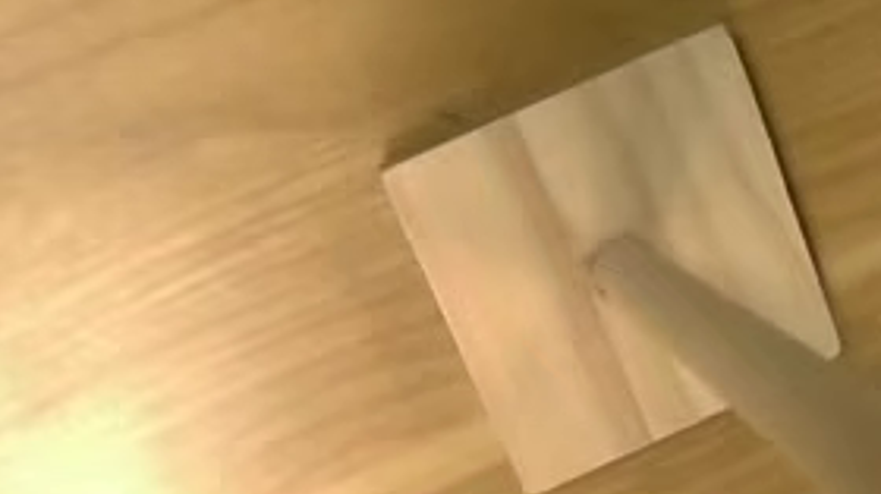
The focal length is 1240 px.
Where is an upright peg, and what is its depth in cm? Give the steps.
Position in the image: (822, 426)
Opposite edges: (783, 452), (850, 368)
Apparent size = √((850 − 783)² + (452 − 368)²) = 107 px
Physical size ≈ 1.4 cm
Distance = focal length × physical size / apparent size = 1240 × 1.4 / 107 = 16.2 cm
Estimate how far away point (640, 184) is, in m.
0.28
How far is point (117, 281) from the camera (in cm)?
28.3
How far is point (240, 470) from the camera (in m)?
0.30
